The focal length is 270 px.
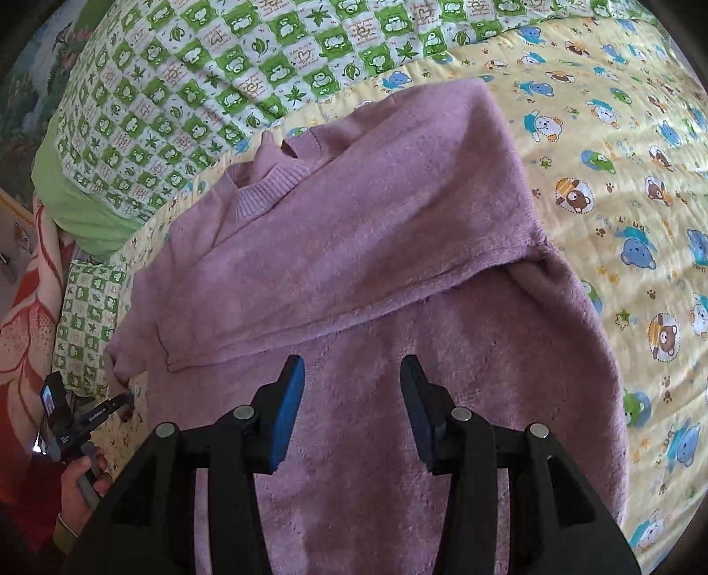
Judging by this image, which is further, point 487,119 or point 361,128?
point 361,128

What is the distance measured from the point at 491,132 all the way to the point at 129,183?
570 millimetres

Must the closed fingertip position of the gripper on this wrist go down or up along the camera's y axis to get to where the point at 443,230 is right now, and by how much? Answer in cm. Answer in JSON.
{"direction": "up", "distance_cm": 7.6}

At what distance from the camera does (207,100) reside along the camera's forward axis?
0.27 meters

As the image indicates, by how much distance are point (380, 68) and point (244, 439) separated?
0.39m

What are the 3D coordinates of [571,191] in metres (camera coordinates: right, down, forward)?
(0.158, -0.072, 0.138)

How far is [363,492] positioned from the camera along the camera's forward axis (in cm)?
13.9

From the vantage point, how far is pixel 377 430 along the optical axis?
155 millimetres

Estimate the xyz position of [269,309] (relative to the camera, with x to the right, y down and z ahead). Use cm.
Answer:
(-7.5, 1.7, 24.2)

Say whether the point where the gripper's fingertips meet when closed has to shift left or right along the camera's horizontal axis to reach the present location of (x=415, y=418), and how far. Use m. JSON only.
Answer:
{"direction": "right", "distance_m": 0.022}

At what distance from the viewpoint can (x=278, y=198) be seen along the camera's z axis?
239mm

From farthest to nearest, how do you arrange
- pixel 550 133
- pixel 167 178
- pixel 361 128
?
pixel 167 178
pixel 361 128
pixel 550 133

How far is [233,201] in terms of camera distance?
246mm

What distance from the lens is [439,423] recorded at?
73mm

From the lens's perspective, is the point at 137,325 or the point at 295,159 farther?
the point at 137,325

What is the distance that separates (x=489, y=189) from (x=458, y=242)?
4.4 cm

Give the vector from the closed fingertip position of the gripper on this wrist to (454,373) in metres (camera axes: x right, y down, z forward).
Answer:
(0.058, 0.010, 0.014)

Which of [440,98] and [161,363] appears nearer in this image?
[440,98]

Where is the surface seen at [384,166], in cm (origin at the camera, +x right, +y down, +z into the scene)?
(2.6, -9.9, 19.8)

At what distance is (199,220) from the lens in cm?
31.4

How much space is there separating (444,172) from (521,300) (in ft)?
0.35

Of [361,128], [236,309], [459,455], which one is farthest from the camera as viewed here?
[236,309]

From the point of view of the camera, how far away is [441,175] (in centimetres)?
17.9

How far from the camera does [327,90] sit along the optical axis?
11.67 inches

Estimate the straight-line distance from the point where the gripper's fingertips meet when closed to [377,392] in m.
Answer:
0.05

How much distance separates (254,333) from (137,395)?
330 millimetres
